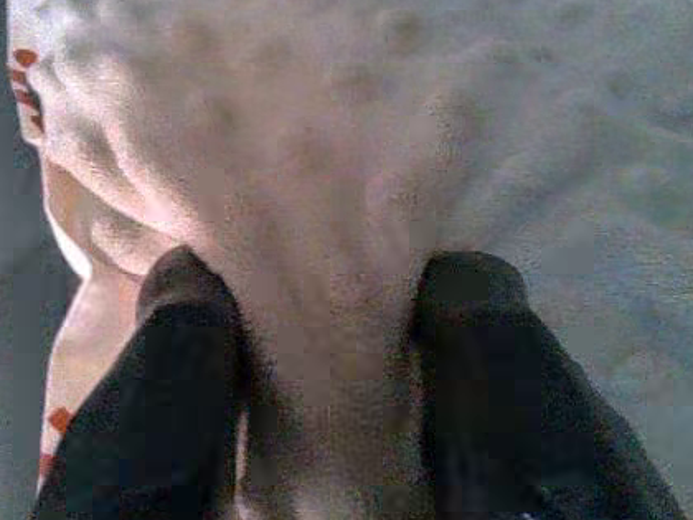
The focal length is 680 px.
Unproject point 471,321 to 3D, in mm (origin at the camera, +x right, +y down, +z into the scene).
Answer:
(13, 6, 72)

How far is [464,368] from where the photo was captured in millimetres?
70

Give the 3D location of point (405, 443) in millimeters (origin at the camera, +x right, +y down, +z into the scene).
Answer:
(7, 22, 80)

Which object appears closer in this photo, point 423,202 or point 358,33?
point 423,202

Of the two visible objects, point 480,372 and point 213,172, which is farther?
point 213,172

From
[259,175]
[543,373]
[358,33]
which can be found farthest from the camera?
[358,33]

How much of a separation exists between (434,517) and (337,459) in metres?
0.013

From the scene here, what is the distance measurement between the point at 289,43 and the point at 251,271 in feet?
0.154

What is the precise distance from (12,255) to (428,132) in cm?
27.3

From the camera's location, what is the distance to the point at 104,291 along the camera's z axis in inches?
4.33

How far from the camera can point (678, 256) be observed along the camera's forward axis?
0.107 metres

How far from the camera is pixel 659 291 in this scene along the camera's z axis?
4.08 inches

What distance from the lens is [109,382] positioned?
0.212 ft

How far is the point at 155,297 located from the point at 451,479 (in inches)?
1.44

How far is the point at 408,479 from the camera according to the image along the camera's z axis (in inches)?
3.14

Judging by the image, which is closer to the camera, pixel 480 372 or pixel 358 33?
pixel 480 372

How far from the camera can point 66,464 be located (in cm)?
6.0

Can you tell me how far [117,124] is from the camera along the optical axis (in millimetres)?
100

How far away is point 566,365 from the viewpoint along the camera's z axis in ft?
0.230

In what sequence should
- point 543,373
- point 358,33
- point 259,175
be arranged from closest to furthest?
point 543,373, point 259,175, point 358,33

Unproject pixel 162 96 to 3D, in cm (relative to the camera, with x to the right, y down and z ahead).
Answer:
(-2.9, -2.5, 10.1)

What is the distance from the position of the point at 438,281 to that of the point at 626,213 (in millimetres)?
46
